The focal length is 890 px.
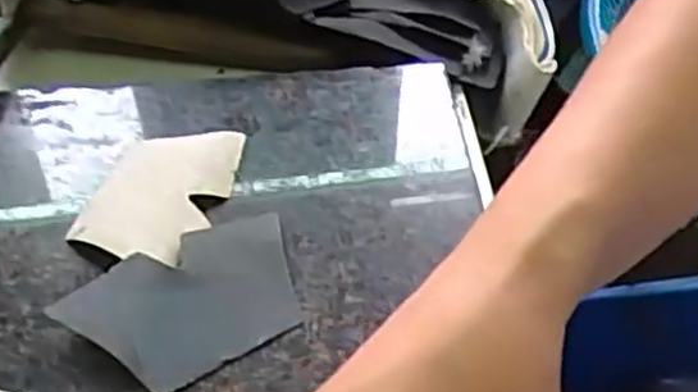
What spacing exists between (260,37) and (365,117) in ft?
0.311

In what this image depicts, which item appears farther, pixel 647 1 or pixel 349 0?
pixel 349 0

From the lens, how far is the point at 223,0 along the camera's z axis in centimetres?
50.6

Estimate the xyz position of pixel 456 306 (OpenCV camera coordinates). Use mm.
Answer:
(29, 30, 240)

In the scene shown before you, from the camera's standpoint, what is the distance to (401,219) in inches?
15.59

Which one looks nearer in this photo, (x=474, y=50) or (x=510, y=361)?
(x=510, y=361)

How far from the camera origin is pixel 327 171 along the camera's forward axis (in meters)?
0.421

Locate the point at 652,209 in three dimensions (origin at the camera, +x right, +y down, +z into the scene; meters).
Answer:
(0.099, 0.004, 0.289)

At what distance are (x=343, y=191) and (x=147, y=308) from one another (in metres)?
0.107

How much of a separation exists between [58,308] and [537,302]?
0.195m

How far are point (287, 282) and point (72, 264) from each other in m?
0.094

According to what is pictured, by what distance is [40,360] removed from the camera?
13.58 inches

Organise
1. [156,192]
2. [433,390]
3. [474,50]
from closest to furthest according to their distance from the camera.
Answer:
[433,390] < [156,192] < [474,50]

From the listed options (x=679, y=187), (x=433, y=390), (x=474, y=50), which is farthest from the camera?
(x=474, y=50)

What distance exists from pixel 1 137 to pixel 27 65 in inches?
4.10

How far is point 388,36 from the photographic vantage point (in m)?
0.497

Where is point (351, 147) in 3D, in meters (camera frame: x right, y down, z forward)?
(0.001, -0.023, 0.432)

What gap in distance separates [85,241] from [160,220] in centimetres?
3.3

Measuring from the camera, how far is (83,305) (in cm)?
34.8

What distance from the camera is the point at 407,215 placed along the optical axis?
39.7 centimetres

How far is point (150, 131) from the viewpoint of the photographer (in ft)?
1.448

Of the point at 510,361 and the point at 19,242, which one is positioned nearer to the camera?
the point at 510,361

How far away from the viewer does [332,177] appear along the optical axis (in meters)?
0.415
